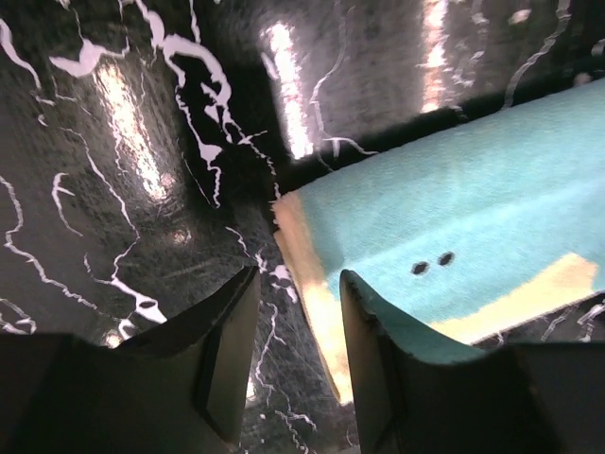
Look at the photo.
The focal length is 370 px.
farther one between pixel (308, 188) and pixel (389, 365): Pixel (308, 188).
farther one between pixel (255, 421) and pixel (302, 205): Pixel (255, 421).
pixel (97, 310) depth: 170 millimetres.
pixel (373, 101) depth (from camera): 149 millimetres.
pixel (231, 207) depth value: 159 millimetres.
